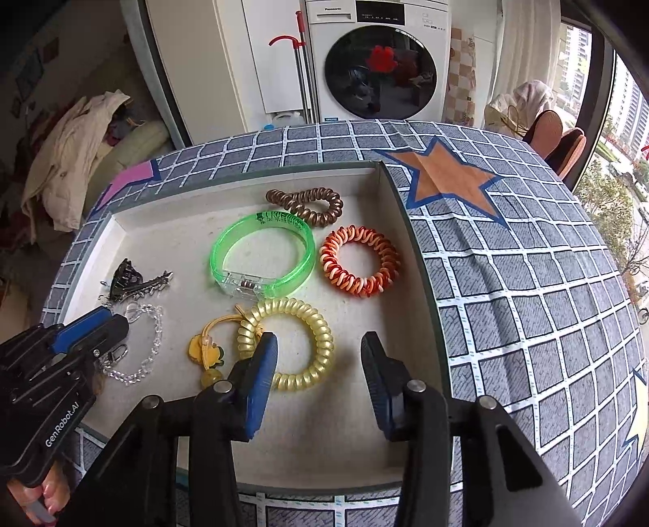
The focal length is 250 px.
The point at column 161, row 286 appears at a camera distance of 6.9 inches.
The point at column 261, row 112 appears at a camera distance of 39.3 inches.
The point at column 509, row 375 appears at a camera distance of 4.6 inches.
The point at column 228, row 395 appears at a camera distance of 2.8 inches.
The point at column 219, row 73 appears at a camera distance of 24.1 inches.
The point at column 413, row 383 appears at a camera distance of 3.0 inches.
